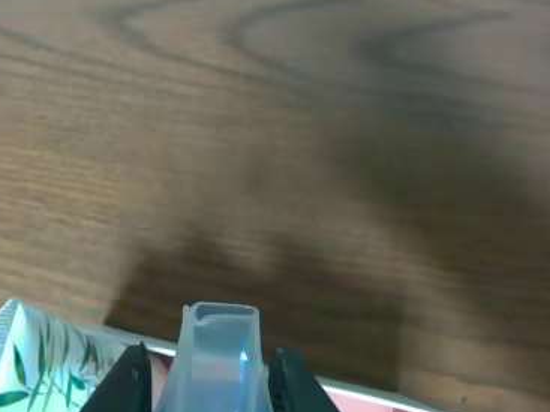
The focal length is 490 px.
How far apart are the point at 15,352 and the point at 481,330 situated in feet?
0.955

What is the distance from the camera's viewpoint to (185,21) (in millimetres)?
362

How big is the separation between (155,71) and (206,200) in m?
0.106

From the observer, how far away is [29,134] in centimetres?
32.9

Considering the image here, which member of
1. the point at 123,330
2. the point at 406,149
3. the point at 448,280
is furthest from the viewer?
the point at 406,149

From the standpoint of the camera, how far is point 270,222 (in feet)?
1.079

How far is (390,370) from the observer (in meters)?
0.312

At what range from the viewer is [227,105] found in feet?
1.141

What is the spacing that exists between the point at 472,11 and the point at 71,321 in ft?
1.196

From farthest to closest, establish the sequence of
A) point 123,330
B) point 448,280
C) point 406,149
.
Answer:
point 406,149 > point 448,280 > point 123,330

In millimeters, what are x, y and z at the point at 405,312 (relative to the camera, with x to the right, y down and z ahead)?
(81, 68, 322)

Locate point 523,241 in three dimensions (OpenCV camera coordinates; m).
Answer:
(0.161, 0.024, 0.341)

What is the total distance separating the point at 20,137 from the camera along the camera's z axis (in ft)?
1.076

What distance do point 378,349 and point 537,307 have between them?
105 mm

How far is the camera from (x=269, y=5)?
0.372 m

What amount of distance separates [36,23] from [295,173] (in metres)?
0.229

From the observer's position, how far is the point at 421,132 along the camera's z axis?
35.6 cm

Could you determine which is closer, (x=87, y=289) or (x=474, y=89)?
(x=87, y=289)

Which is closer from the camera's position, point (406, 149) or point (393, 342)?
point (393, 342)

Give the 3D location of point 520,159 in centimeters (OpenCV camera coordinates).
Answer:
(16.6, -3.2, 35.6)

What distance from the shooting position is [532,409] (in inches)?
12.36

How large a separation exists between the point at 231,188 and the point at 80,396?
0.694ft

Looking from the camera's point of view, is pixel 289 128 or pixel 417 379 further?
pixel 289 128
